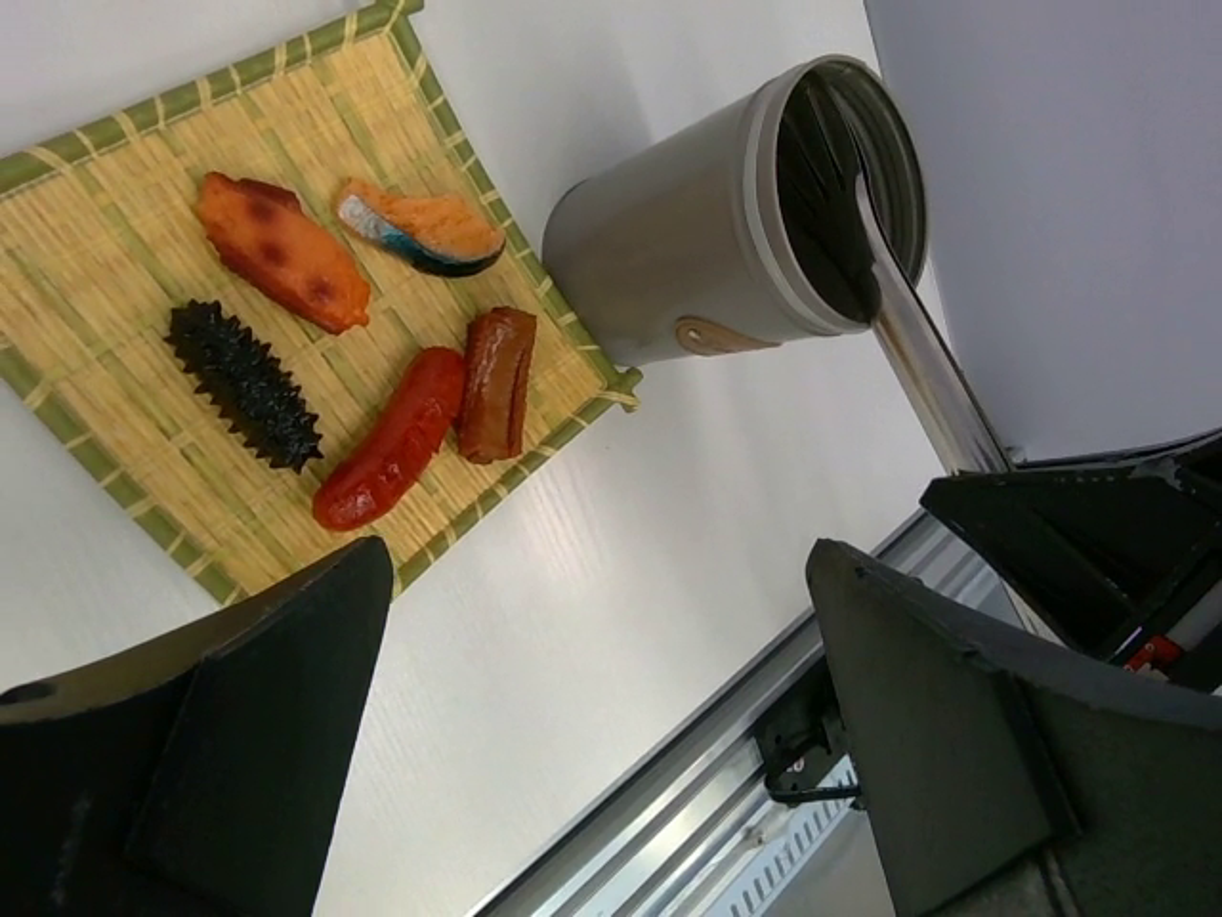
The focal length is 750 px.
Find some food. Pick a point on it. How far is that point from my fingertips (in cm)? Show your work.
Where the fingertips would meet: at (604, 562), depth ≈ 14.9 cm
Food: at (260, 234), depth ≈ 28.3 cm
Ahead = object depth − fingertip depth = 28.3 − 14.9 = 13.4 cm
Right of the fingertips ≈ -13.3 cm
Down from the fingertips ≈ -10.8 cm
Straight-line distance = √(ahead² + right² + down²) = √(13.4² + (-13.3)² + (-10.8)²) = 21.8 cm
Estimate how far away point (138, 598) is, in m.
0.28
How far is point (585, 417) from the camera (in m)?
0.38
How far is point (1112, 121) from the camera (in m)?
0.54
